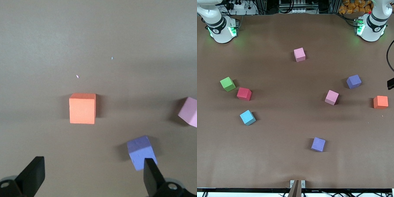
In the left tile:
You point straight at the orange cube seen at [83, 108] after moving four centimetres to the left and three centimetres up.
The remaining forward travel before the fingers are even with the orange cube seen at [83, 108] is twenty-four centimetres.
